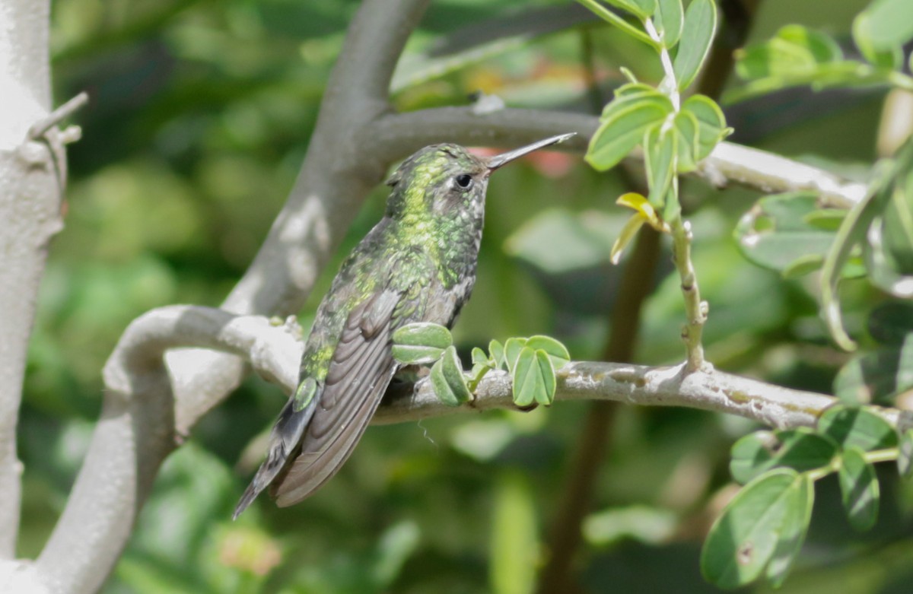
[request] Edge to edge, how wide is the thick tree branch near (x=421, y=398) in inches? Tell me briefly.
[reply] I'd estimate 0.4 in.
